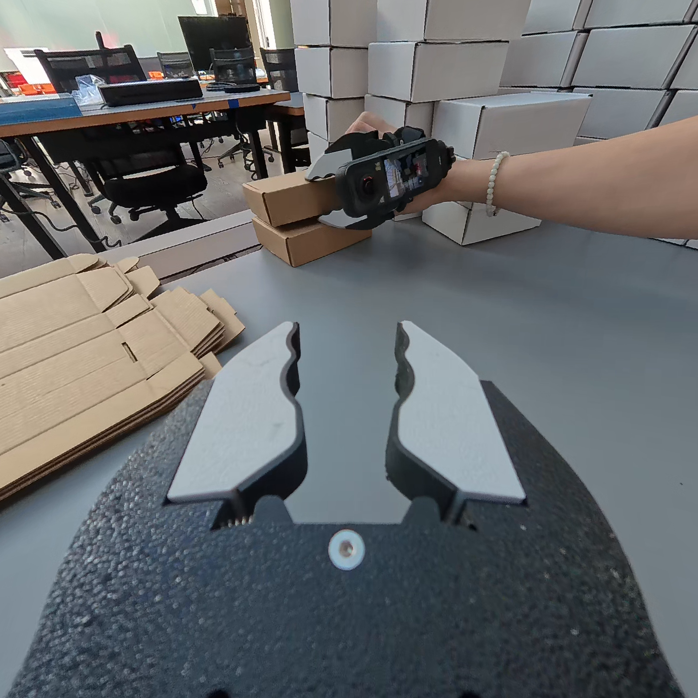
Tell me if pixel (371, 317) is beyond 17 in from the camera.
No.
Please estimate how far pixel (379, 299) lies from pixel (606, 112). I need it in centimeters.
40.8 cm.
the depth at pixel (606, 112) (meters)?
0.397 m.
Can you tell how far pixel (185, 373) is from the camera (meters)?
0.261 m.
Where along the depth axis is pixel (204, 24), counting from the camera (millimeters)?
3046 mm.
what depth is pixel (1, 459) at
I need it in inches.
8.3 in.
